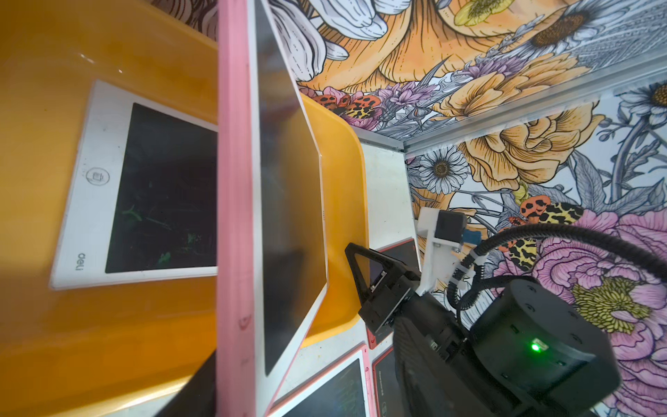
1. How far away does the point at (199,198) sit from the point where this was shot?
23.4 cm.
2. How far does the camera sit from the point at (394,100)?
41.7 cm.
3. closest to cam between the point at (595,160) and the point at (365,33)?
The point at (365,33).
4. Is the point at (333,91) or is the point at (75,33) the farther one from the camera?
The point at (333,91).
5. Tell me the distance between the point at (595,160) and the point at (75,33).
73.8 cm.
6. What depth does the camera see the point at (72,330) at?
16.5 cm.
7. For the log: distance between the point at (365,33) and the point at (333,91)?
10.8 cm.
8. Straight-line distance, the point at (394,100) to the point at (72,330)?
46.8 cm.
